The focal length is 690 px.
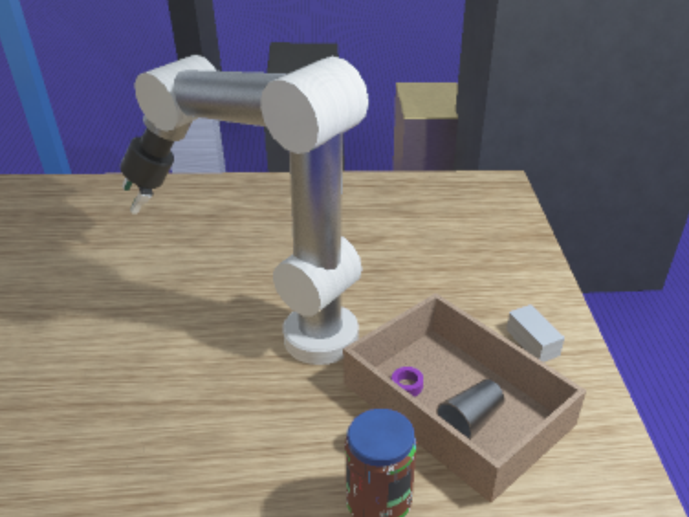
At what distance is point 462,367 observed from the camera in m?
1.093

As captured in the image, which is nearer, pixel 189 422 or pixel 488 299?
pixel 189 422

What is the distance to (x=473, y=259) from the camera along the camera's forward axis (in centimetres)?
133.8

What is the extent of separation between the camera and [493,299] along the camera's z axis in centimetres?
123.6

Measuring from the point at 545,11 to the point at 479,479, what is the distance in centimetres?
124.5

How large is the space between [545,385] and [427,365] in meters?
0.193

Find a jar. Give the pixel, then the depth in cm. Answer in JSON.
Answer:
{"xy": [380, 466], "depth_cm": 79.6}

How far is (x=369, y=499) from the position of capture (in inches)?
32.66

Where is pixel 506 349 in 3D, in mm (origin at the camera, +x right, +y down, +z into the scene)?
(248, 139, 1037)

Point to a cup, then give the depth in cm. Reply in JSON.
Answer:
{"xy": [473, 407], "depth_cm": 94.1}

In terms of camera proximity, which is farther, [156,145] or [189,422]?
[156,145]

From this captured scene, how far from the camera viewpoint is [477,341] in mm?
1086

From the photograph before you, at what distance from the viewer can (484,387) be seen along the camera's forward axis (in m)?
0.974

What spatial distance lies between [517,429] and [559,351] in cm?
18.6

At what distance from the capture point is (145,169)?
1.230m

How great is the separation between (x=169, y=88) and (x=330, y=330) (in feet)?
1.448

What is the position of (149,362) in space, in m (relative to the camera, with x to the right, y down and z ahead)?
(-0.302, 0.164, 1.125)

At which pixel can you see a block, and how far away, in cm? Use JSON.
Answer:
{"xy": [535, 334], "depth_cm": 109.7}

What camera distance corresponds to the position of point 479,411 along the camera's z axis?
3.094ft
